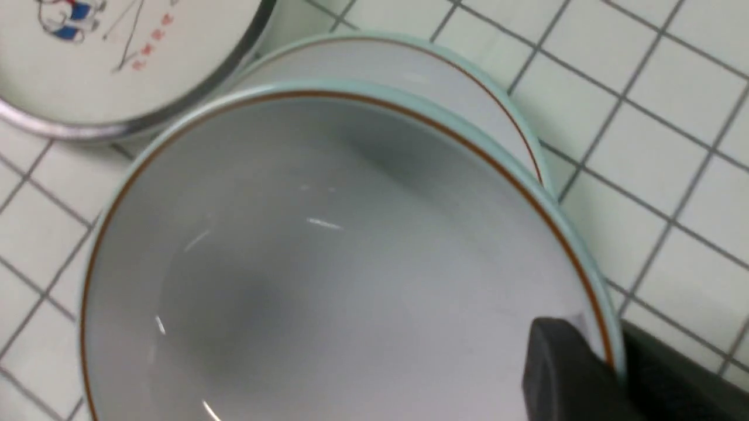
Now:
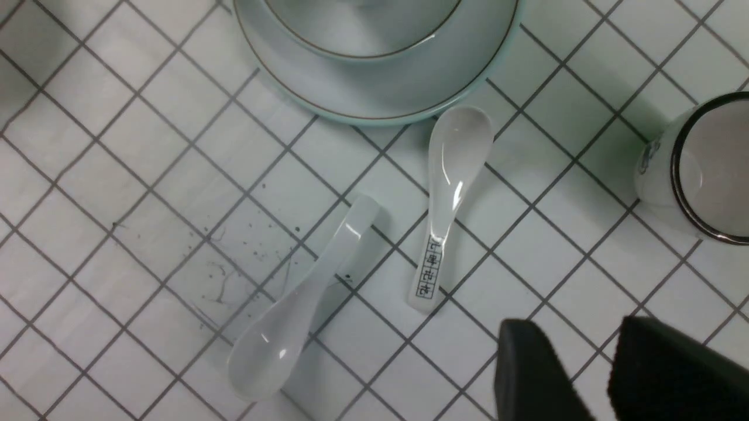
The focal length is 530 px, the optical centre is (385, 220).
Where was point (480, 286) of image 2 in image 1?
out of view
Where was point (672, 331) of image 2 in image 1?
on the gripper
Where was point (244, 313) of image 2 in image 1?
out of view
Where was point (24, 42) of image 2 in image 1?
out of view
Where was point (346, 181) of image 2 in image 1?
out of view
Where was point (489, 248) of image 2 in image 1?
out of view
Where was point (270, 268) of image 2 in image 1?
out of view
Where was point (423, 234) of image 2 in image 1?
out of view
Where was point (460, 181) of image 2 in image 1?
out of view
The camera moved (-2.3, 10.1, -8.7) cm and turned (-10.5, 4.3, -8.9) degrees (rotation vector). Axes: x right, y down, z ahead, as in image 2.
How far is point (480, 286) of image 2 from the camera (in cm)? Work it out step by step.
Same point in image 1: out of view, so can't triangulate
Depth ≈ 35.0 cm
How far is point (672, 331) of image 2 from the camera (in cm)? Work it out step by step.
Same point in image 1: it moves with the camera, so can't triangulate
Depth ≈ 10.0 cm
